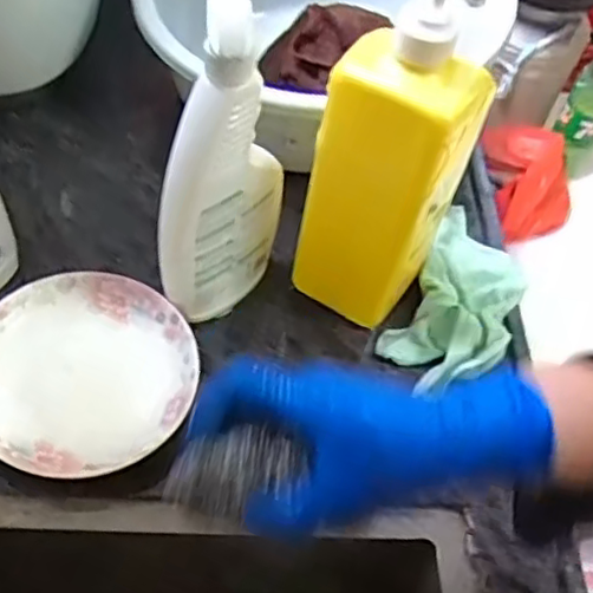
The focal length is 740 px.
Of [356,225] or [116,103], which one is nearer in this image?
[356,225]

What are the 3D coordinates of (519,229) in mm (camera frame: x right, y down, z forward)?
(472, -136, 1731)

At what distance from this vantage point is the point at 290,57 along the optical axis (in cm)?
73.7

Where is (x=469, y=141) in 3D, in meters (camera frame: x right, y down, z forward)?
(0.104, -0.094, 0.497)

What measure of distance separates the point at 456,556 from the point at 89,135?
0.497m

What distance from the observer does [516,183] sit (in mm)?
1692

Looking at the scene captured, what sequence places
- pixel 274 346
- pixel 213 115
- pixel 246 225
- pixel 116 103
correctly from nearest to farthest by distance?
pixel 213 115, pixel 246 225, pixel 274 346, pixel 116 103

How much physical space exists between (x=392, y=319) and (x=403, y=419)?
0.260 m

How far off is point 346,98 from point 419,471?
0.231 m

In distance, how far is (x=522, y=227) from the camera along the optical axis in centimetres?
172.4

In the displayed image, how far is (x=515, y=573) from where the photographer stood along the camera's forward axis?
509 mm

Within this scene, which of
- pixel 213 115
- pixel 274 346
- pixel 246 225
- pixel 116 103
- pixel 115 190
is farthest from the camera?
pixel 116 103

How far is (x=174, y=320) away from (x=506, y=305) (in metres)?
0.266

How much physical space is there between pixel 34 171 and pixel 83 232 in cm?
8.3

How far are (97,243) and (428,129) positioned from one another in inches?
12.15

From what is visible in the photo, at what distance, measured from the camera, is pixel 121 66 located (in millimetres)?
815

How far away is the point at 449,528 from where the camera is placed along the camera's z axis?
520mm

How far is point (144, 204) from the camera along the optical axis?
663 mm

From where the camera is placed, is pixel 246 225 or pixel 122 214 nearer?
pixel 246 225

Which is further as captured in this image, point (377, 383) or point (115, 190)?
point (115, 190)

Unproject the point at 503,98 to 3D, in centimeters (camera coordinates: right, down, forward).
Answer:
(43.0, -41.3, 173.1)

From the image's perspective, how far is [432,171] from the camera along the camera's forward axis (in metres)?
0.504
